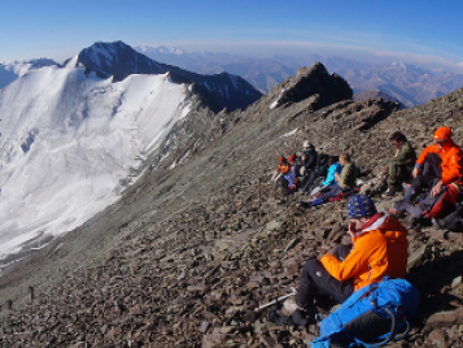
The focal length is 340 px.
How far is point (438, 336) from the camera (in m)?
4.260
